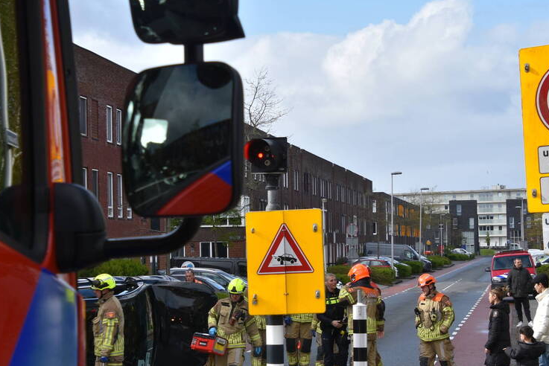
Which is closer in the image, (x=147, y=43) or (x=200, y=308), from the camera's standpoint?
(x=147, y=43)

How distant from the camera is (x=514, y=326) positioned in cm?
2308

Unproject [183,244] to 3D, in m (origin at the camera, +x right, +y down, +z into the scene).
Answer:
(-0.20, 0.14, 2.05)

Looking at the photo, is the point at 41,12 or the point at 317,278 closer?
the point at 41,12

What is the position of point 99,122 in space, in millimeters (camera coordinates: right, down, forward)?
(-1785, -619, 9344)

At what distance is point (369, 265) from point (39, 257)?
54.1 metres

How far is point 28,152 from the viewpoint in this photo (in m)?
1.96

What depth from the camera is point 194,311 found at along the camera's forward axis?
1381 cm

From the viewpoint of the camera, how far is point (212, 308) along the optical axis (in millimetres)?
12803

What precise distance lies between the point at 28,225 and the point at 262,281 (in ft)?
21.1

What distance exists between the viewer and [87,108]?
14956 mm

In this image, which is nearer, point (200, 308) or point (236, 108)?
point (236, 108)

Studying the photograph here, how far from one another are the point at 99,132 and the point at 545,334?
19.7 feet

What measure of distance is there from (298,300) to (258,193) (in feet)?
161

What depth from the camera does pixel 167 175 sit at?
5.92 ft

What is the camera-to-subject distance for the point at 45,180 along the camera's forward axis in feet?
6.36

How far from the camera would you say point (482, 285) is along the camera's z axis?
5256 cm

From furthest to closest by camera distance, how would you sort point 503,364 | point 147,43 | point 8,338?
1. point 503,364
2. point 147,43
3. point 8,338

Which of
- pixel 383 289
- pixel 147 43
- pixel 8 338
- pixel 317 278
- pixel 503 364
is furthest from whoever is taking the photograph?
pixel 383 289

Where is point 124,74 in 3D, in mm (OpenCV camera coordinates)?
(-642, -466, 3916)

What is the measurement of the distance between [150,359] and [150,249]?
1149cm

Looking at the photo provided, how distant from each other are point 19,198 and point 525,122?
499 centimetres

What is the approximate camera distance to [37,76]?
79.3 inches
